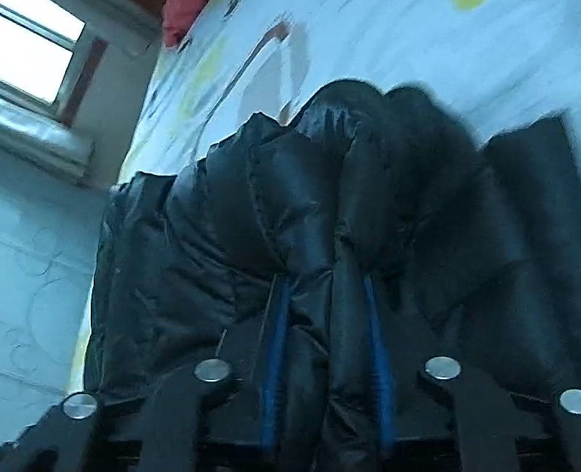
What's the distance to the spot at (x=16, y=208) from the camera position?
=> 215.2 cm
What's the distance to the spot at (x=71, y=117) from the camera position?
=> 215.0 cm
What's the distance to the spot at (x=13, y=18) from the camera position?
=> 173.4 cm
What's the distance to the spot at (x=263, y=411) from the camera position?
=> 7.5 cm
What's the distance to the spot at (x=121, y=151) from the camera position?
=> 233.2 cm
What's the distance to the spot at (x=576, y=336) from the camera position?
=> 10.9 cm
